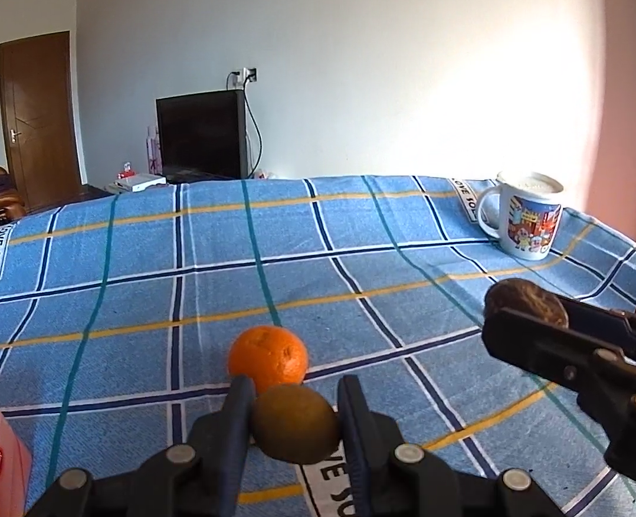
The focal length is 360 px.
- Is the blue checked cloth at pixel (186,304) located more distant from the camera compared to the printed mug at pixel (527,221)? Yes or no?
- No.
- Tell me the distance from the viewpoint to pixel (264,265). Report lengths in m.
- Roughly 0.348m.
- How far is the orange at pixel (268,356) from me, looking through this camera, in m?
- Roughly 0.192m.
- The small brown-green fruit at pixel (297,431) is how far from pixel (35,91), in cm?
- Roughly 452.8cm.
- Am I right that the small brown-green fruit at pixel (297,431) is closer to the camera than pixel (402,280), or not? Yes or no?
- Yes.
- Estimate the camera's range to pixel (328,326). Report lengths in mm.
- Roughly 270mm.
